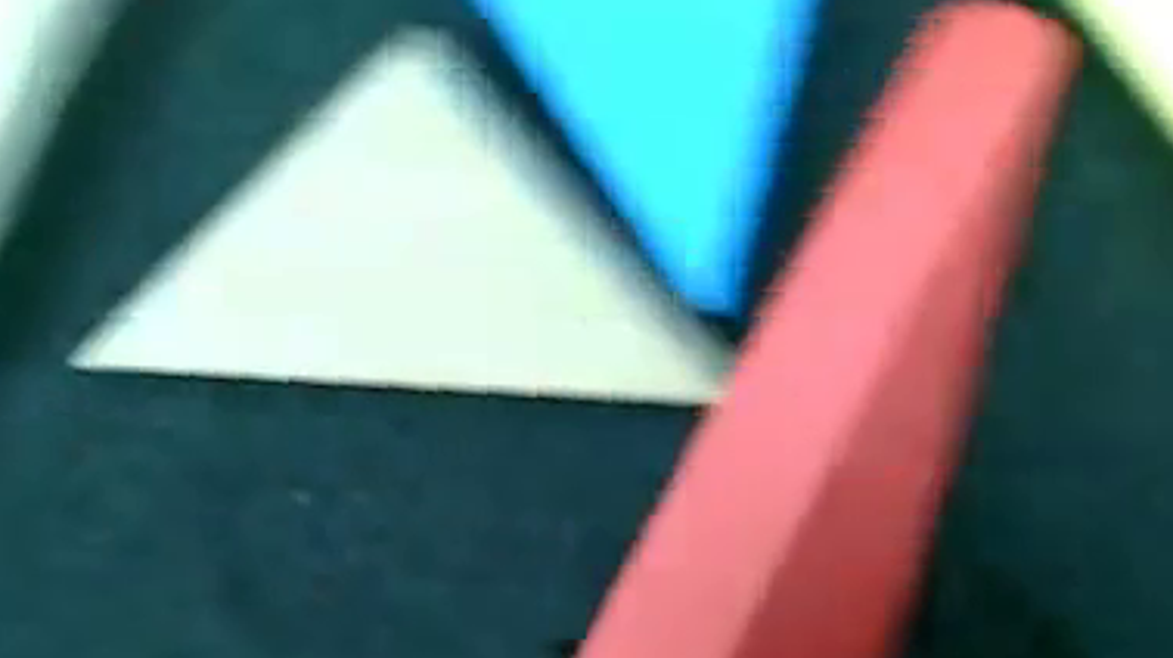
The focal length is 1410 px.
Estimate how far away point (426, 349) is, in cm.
10.5
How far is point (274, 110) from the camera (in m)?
0.10
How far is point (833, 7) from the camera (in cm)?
10.0
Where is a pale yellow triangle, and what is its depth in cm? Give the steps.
Location: (408, 249)
Endpoints: (398, 387), (419, 34)
Span in pixels = sqrt((419 - 398)^2 + (387 - 34)^2) = 354 px
True span: about 2.5 cm
Distance from the camera = focal length * true span / span in pixels = 1410 * 2.5 / 354 = 10.0 cm
